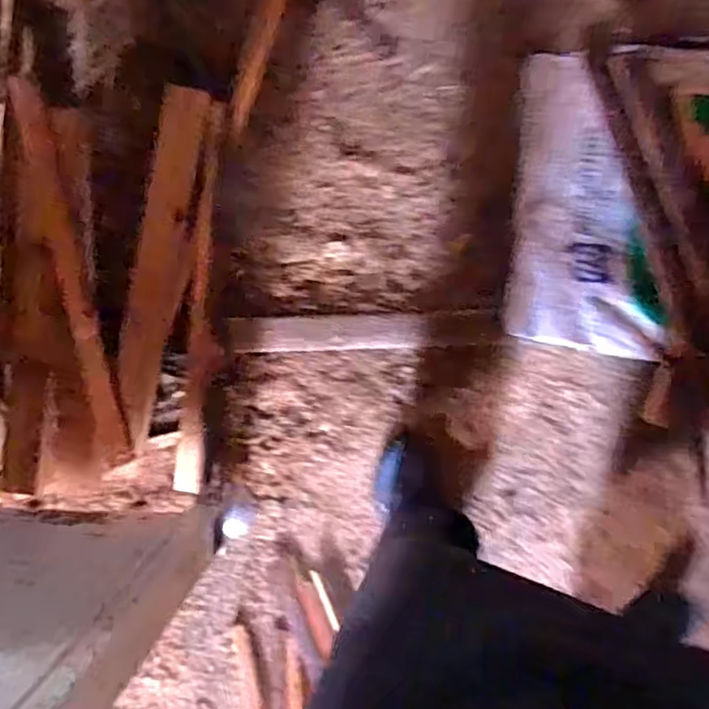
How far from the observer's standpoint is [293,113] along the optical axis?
84.1cm

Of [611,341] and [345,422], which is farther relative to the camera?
[345,422]

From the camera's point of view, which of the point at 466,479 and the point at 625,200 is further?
the point at 466,479

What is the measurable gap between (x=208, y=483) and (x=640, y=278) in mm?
619

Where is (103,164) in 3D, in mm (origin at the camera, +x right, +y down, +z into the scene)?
(-337, -256, 865)

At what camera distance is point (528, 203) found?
806mm

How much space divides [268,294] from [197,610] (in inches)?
18.37

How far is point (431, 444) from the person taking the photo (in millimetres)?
892

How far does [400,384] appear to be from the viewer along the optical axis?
2.833ft

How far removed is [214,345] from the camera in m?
0.854

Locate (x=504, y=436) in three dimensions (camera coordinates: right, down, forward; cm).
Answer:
(20.2, 11.1, 87.0)

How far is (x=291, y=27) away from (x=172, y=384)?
0.502 metres

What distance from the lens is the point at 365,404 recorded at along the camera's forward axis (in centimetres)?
87.6

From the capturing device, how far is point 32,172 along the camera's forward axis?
84.3cm

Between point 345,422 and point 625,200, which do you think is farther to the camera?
point 345,422

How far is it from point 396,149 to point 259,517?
0.535 metres

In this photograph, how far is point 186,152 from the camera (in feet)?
2.694

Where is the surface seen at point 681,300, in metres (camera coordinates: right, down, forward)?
(0.398, -0.066, 0.773)

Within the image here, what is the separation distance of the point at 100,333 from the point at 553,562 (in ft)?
2.217

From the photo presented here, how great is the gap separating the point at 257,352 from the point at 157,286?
6.17 inches

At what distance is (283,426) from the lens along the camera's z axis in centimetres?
89.4
